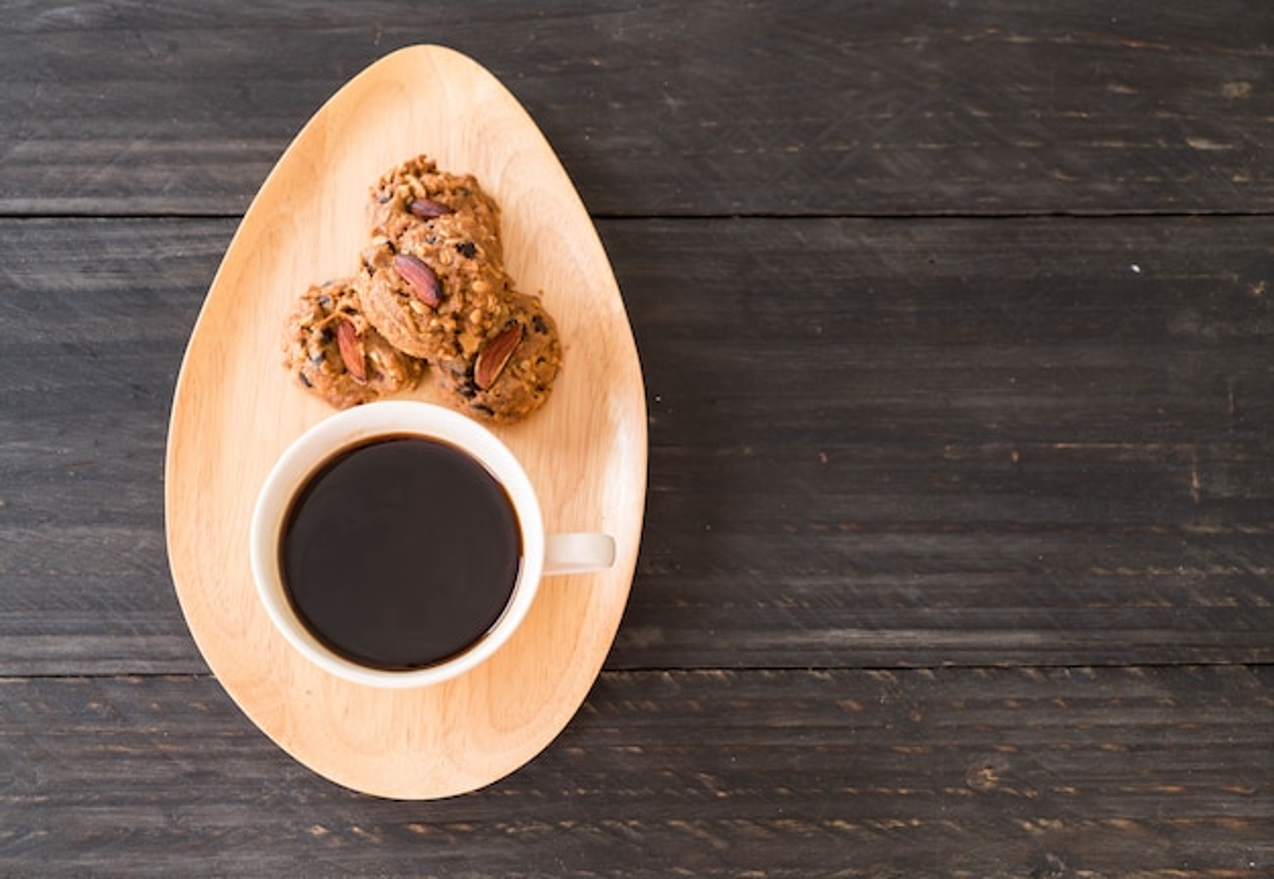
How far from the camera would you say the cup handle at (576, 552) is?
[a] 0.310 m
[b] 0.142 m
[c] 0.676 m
c
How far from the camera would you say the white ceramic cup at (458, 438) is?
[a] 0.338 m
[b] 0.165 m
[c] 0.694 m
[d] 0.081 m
c
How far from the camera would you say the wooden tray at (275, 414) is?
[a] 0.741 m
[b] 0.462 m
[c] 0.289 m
a
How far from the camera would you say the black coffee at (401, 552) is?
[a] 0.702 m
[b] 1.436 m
a
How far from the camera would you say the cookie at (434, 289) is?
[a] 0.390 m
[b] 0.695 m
b
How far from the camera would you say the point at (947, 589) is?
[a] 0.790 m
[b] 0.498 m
a
